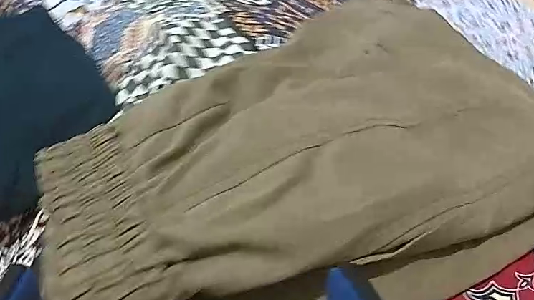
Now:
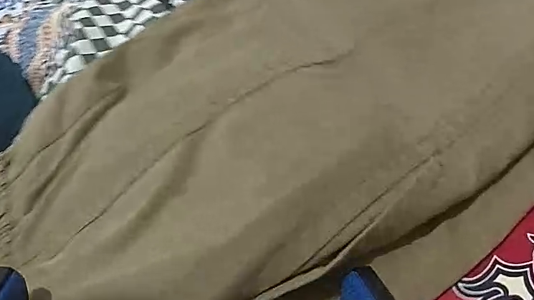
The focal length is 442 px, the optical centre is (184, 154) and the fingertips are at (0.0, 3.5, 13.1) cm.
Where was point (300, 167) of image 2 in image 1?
[387, 190]
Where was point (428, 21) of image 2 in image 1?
[476, 116]
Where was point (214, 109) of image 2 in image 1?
[325, 136]
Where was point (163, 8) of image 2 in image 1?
[250, 47]
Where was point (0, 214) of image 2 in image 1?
[116, 172]
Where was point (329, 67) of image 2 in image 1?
[405, 130]
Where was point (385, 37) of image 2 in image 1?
[445, 119]
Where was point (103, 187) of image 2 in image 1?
[234, 169]
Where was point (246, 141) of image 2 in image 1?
[347, 162]
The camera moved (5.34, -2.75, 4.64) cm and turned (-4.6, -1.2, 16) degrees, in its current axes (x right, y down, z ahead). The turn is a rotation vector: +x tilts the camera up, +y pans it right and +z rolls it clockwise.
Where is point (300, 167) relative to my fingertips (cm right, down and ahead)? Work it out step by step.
Match in image 1: (387, 190)
Lens distortion: too large to triangulate
Depth ≈ 12.4 cm
Right of the camera = (x − centre x) × depth / focal length = (300 − 184) × 12.4 / 442 = 3.3 cm
Down from the camera = (y − centre y) × depth / focal length = (167 − 154) × 12.4 / 442 = 0.4 cm
Offset = (right, down, depth) − fingertips = (3.3, 0.4, 12.4) − (0.0, 3.5, 13.1) = (3.3, -3.1, -0.7) cm
Between the fingers? no
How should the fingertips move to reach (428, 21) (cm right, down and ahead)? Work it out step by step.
Match in image 1: (476, 116)
Lens distortion: too large to triangulate
Depth ≈ 15.5 cm
Right of the camera ≈ 10.0 cm
Down from the camera ≈ -5.5 cm
Offset = (right, down, depth) − fingertips = (10.0, -5.5, 15.5) − (0.0, 3.5, 13.1) = (10.0, -9.0, 2.4) cm
Between the fingers? no
